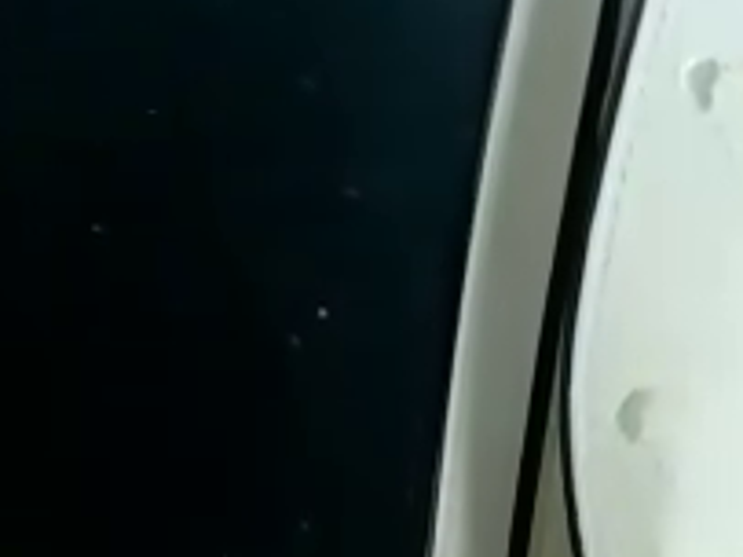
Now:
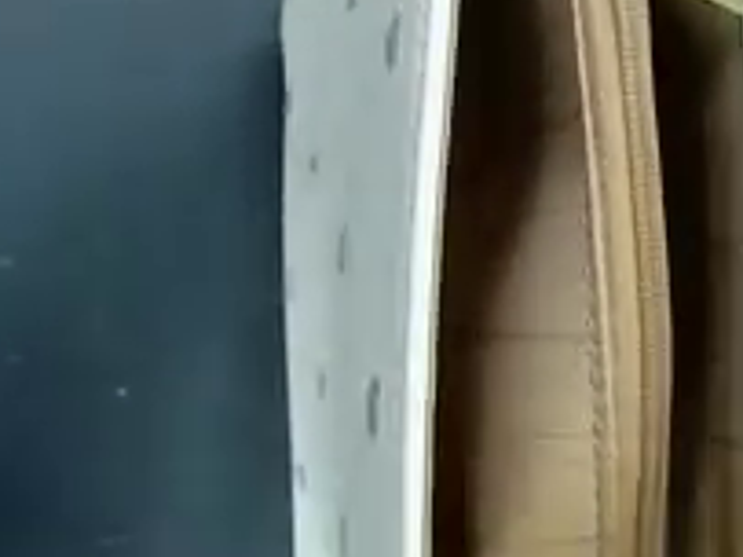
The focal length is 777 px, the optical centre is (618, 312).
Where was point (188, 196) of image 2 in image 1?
hidden
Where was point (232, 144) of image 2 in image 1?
hidden
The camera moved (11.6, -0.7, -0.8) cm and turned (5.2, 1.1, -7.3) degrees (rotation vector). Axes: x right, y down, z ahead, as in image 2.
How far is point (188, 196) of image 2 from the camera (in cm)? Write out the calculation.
In image 1: hidden, so can't triangulate
Depth by eye ≈ 16.5 cm
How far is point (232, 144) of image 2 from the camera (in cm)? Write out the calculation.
In image 1: hidden, so can't triangulate
Depth by eye ≈ 17.3 cm
